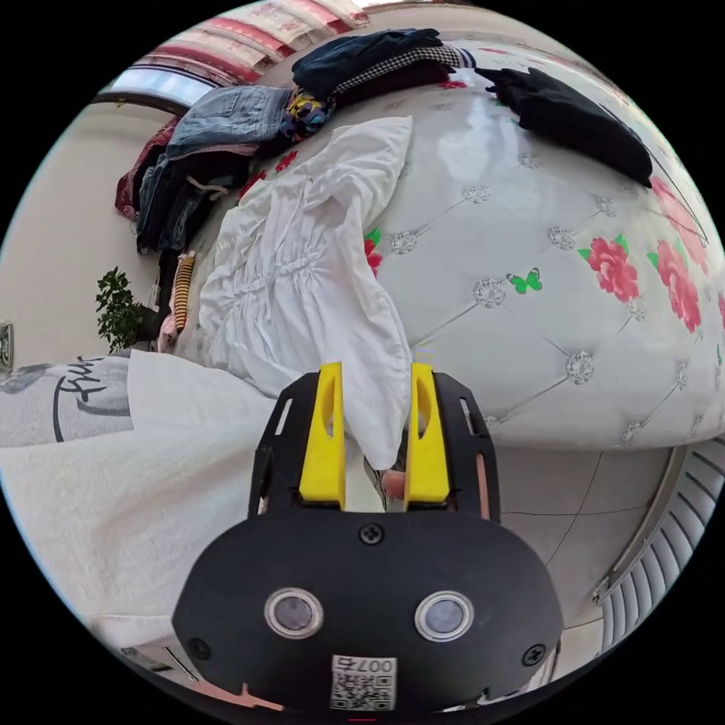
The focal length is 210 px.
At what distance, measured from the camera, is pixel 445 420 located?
0.080m

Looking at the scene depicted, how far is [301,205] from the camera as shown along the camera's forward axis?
0.321 meters

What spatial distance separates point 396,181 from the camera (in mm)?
234

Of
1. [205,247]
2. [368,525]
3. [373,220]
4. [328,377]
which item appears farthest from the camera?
[205,247]

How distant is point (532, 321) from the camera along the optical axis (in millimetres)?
170

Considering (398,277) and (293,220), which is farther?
(293,220)

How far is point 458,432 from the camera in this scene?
0.245ft

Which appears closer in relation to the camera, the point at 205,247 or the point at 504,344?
the point at 504,344

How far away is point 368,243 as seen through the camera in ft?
0.855

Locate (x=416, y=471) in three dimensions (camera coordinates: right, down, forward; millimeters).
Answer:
(17, 34, 64)

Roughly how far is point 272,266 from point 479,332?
362 mm

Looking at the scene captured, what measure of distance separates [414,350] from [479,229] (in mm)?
165

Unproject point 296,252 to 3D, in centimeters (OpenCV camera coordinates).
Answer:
(-11.5, -19.7, 31.9)

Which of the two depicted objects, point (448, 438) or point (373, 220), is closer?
point (448, 438)

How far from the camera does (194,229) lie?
2.177ft

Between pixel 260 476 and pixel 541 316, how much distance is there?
256 mm

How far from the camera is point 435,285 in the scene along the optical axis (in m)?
0.220

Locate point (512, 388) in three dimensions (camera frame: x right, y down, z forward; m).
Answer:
(0.149, 0.020, 0.182)

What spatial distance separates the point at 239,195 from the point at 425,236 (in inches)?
28.69

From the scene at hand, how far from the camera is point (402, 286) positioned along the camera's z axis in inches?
9.36

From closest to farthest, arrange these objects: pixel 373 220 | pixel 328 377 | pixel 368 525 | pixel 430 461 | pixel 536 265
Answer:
pixel 368 525 → pixel 430 461 → pixel 328 377 → pixel 536 265 → pixel 373 220

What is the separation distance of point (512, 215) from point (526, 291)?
3.98 inches

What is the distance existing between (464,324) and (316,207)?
0.317 metres
